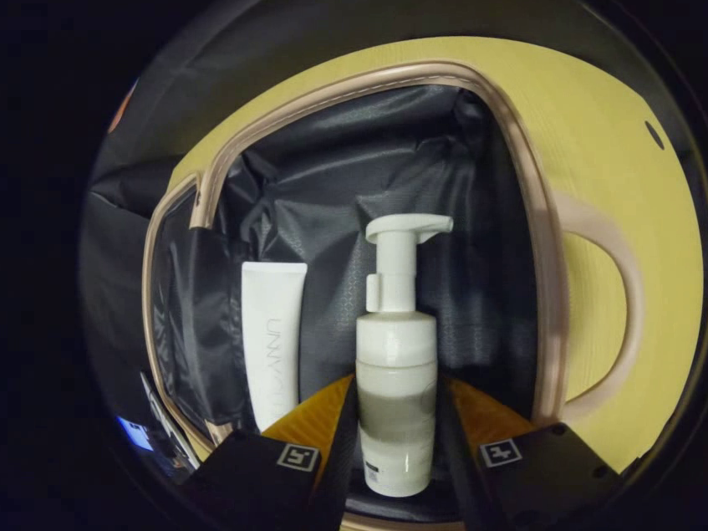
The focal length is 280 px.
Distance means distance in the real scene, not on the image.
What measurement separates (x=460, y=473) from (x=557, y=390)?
0.063 meters

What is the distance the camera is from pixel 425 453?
102mm

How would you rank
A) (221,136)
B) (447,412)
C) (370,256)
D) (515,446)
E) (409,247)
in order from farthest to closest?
1. (221,136)
2. (370,256)
3. (409,247)
4. (447,412)
5. (515,446)

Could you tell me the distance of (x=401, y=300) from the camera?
0.401 ft

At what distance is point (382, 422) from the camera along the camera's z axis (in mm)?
104

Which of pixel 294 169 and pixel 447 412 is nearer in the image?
pixel 447 412

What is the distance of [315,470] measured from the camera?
57mm

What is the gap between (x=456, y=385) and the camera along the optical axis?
0.114 metres

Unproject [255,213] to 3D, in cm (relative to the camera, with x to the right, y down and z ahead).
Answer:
(-9.8, -5.9, 25.6)

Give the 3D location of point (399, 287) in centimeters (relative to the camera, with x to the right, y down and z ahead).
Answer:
(2.1, 1.1, 12.4)

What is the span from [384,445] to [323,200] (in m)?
0.206

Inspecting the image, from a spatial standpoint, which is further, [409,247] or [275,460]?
[409,247]

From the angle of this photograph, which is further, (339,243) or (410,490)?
(339,243)

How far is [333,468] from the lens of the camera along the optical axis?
0.063 m

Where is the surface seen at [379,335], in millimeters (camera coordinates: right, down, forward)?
(10, 34, 113)

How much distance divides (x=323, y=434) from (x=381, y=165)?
0.205 m

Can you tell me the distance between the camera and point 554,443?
0.162ft

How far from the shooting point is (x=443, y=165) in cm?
18.3

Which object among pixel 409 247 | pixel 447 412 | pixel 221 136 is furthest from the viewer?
pixel 221 136

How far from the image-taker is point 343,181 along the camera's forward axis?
0.725 ft

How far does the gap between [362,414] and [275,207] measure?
8.40 inches

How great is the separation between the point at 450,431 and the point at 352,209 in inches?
7.26

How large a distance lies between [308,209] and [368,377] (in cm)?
17.1
